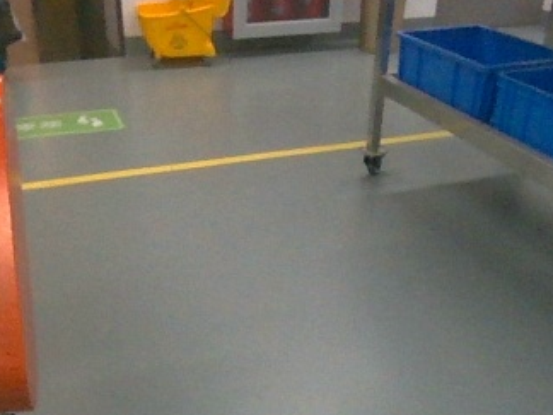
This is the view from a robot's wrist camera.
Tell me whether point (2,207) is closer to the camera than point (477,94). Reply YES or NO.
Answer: YES
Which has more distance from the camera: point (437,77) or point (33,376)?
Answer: point (437,77)
